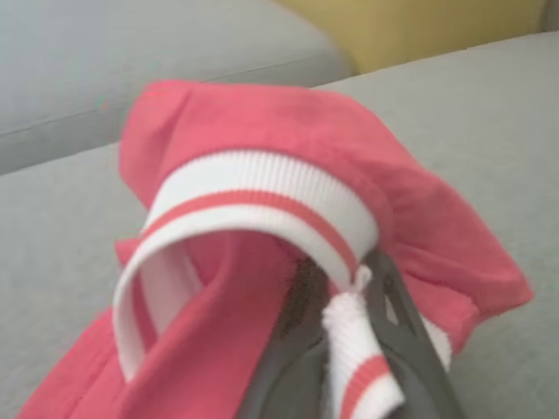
1. What's the front-to-back distance from pixel (x=46, y=264) to pixel (x=464, y=150), relative to the camera in millimeters? Just the number.
46
2. What's the z-distance of pixel (x=37, y=12) from the camera in millimeters? Just the number.
702
3. What distance separates pixel (x=12, y=388) from the camera in millimeters? Just the number.
210
4. Compute the depth of pixel (x=363, y=255) in camera coordinates. (in millimeters) Just the number.
92
5. Kindly provide the distance between pixel (x=464, y=150) and pixel (x=506, y=242). (in millimeters) Just the number.
95
6. How far is pixel (x=521, y=226) from me, looking through this camera in millimeters? Just the number.
253
7. Report the depth value at pixel (x=506, y=242). (in millimeters) Just the number.
244
